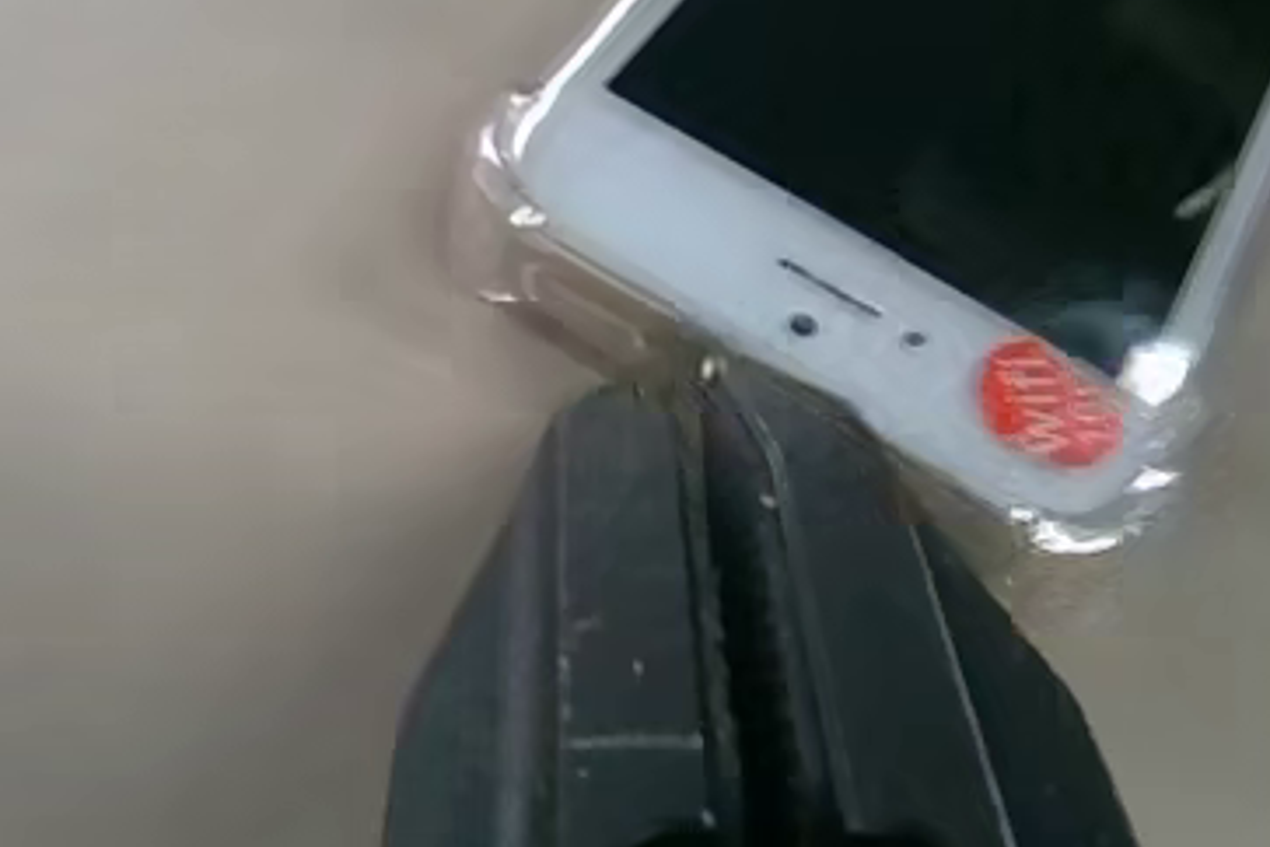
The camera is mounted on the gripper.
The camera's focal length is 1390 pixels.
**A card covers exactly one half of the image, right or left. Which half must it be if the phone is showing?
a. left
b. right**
a

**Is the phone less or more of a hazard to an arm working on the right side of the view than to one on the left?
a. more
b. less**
a

